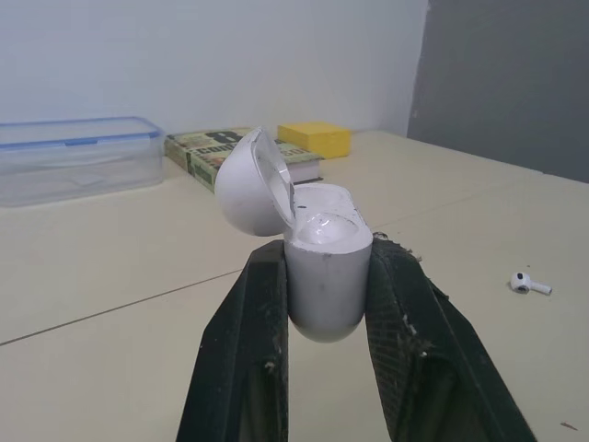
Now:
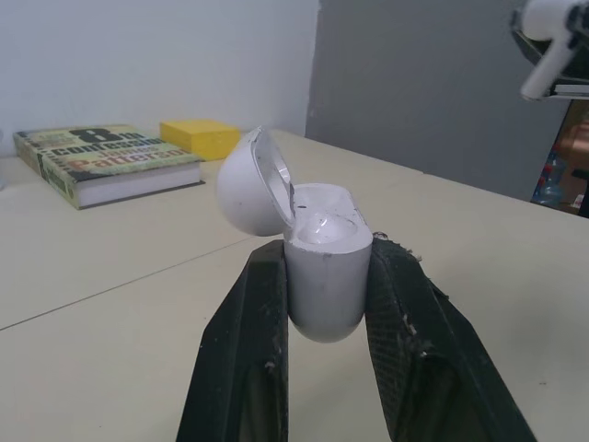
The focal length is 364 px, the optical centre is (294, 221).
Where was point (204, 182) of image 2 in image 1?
[322, 178]
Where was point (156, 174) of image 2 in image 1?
hidden
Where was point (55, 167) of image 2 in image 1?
[203, 163]
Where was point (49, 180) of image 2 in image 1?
[195, 174]
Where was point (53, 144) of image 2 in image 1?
[196, 144]
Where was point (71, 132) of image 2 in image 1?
[206, 134]
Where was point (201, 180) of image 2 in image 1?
[319, 177]
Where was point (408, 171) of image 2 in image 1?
[523, 171]
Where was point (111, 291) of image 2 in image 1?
hidden
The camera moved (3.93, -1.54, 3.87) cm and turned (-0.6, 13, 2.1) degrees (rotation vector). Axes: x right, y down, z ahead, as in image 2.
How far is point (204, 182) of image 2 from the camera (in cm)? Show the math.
In image 1: (322, 178)
Lens distortion: small
With the camera's turn undone = (322, 178) rotated by (0.6, -13, -2.1) degrees = (237, 174)
Parallax in x = 237 - 204 = 33 px
Pixels from centre = 237 - 294 = -57 px
Depth = (focal length × move right - pixels from centre × move ahead) / parallax = (364 × 3.93 - (-57) × 3.87) / 33 = (1430.52 - (-220.59)) / 33 = 1651.11 / 33 = 50.0 cm
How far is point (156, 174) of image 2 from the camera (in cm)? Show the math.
In image 1: hidden, so can't triangulate
Depth ≈ 44.0 cm
